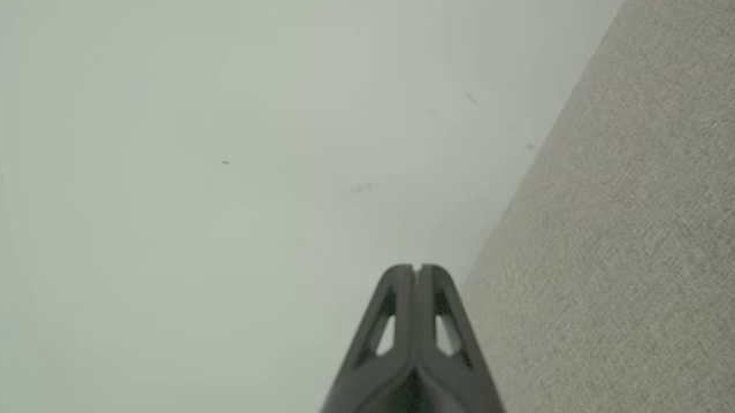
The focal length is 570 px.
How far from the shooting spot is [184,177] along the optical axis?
19.03 inches

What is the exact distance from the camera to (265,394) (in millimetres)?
584

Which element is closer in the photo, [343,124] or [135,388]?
[343,124]

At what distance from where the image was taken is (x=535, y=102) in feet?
1.434

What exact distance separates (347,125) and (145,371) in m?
0.321

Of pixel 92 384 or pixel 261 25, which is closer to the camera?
pixel 261 25

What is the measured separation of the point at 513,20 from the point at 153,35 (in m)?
0.270

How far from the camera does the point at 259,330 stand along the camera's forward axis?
0.548 metres

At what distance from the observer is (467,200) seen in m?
0.478

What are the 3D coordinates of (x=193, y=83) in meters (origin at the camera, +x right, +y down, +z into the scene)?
(-0.134, -0.095, 0.450)

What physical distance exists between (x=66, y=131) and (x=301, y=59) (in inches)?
7.89

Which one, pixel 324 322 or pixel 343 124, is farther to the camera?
pixel 324 322

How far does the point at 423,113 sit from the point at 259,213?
0.542 feet

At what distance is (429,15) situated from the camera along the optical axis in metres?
0.415

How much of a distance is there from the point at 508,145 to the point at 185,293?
12.51 inches

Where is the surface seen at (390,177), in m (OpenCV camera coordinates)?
(0.019, -0.024, 0.474)

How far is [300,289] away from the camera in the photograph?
0.527 metres

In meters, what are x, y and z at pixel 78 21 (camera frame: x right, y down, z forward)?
(-0.215, -0.139, 0.437)

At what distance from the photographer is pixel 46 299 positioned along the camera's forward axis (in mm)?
539

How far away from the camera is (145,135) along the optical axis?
1.540 feet

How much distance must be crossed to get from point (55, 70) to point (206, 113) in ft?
0.382
